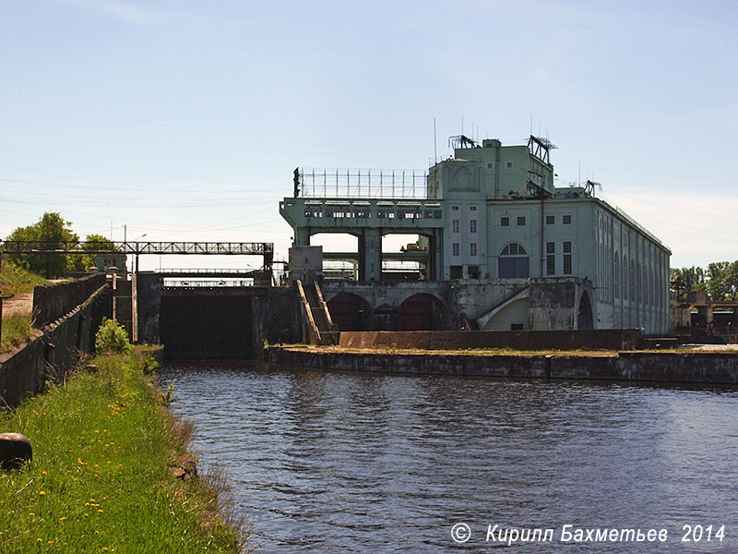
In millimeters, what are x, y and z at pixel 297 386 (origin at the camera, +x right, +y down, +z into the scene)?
(-3369, 5151, 40656)

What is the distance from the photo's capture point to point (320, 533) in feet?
44.2

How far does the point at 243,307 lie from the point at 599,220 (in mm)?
32705

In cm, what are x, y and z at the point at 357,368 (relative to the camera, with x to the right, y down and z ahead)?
(-66, 527, 4953)

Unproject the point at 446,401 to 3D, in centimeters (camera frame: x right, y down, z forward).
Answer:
(290, 467, 3247)

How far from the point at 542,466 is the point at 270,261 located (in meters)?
55.6

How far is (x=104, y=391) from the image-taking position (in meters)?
20.9

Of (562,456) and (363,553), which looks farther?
(562,456)

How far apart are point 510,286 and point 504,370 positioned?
27.3m

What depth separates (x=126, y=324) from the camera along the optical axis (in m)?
57.4

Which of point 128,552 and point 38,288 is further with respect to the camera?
point 38,288

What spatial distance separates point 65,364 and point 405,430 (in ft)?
34.0

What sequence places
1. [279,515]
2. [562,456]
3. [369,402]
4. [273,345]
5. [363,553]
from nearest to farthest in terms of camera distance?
[363,553], [279,515], [562,456], [369,402], [273,345]

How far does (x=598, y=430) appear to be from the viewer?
24.3 meters

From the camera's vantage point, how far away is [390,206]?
7588cm

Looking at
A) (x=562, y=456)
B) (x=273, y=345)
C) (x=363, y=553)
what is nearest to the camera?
(x=363, y=553)

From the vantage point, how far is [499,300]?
70.0 meters

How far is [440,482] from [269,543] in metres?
5.35

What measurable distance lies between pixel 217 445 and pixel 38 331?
5481 mm

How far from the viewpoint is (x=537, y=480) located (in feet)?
57.2

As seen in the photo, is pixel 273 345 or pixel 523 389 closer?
pixel 523 389

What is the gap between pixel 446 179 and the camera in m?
77.1

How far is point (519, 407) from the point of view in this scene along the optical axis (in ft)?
98.1
